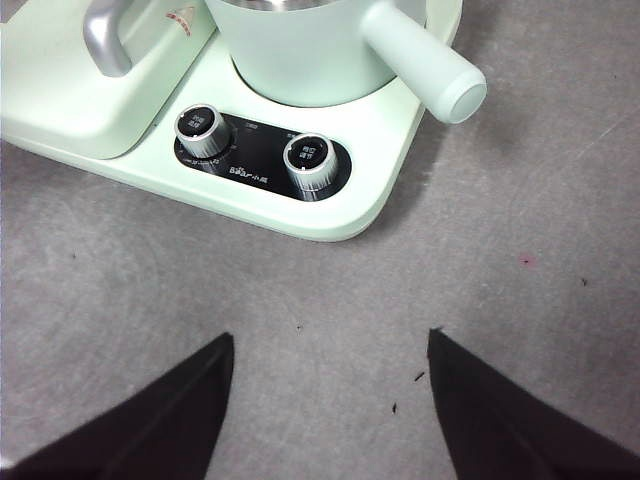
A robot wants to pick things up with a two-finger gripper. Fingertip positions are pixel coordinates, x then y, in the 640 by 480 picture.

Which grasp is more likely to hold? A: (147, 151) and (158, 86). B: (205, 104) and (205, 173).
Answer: B

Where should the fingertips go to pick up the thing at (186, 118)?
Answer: [[203, 97], [211, 181]]

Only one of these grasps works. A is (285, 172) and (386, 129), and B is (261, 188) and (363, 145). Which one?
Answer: B

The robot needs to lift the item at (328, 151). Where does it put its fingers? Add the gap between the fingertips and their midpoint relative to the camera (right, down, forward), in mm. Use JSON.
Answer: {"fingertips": [[273, 178], [352, 154]], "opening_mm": 55, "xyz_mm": [-10, -48, 299]}

